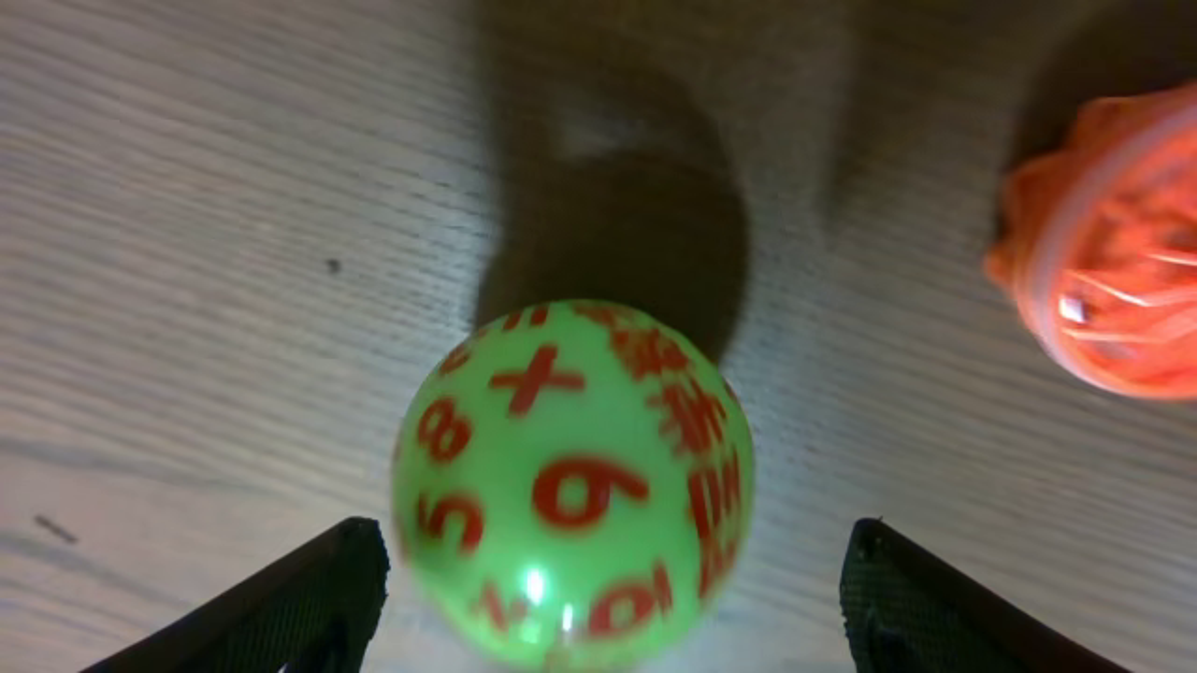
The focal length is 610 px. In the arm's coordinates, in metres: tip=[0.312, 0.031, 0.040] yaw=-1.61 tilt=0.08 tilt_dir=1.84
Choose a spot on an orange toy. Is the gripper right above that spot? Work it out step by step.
Orange toy: pixel (1091, 262)
Spot straight below the gripper: (596, 551)
Error right in the image: about 0.077 m
Error up in the image: about 0.041 m
Image right, in the arm's axes = (cos(yaw), sin(yaw)) = (cos(-1.61), sin(-1.61)) = (-0.039, -0.999)
Image up, in the arm's axes = (-sin(yaw), cos(yaw)) = (0.999, -0.039)
Move = error right * image right + error up * image up = 0.077 * (-0.039, -0.999) + 0.041 * (0.999, -0.039) = (0.038, -0.079) m
Target = tip + move = (0.312, 0.031) + (0.038, -0.079) = (0.350, -0.048) m
Distance to move = sqrt(0.038^2 + (-0.079)^2) = 0.088 m
Lined up (within 0.02 m)? 0.088 >= 0.02, so no
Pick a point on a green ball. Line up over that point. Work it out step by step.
Green ball: pixel (571, 475)
Spot straight below the gripper: (596, 551)
Error right in the image: about -0.003 m
Error up in the image: about 0.019 m
Image right, in the arm's axes = (cos(yaw), sin(yaw)) = (cos(-1.61), sin(-1.61)) = (-0.039, -0.999)
Image up, in the arm's axes = (-sin(yaw), cos(yaw)) = (0.999, -0.039)
Move = error right * image right + error up * image up = -0.003 * (-0.039, -0.999) + 0.019 * (0.999, -0.039) = (0.019, 0.002) m
Target = tip + move = (0.312, 0.031) + (0.019, 0.002) = (0.331, 0.033) m
Distance to move = sqrt(0.019^2 + 0.002^2) = 0.019 m
Already lined up (within 0.02 m)? 0.019 < 0.02, so yes
